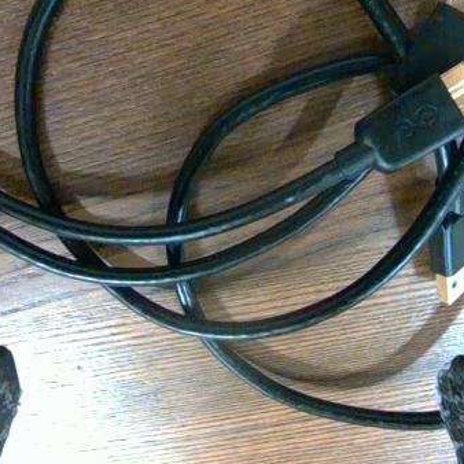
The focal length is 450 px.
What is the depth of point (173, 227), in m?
0.126
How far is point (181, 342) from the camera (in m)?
0.154
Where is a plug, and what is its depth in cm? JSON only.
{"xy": [413, 125], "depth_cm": 10.0}
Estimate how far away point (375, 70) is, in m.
0.122
